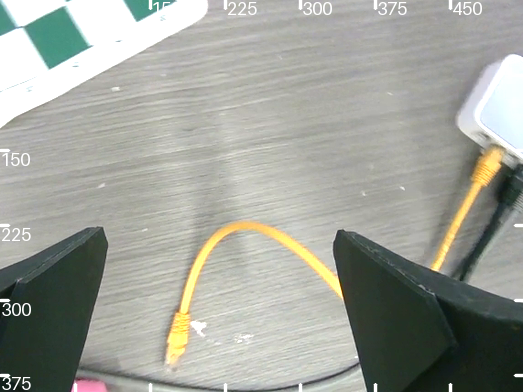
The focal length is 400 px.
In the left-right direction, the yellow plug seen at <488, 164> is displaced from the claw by 8.5 inches right.
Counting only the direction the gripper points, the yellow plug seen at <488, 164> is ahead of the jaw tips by 5.4 inches.
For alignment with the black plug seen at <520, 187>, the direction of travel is right.
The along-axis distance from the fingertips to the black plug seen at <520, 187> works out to 4.9 inches.
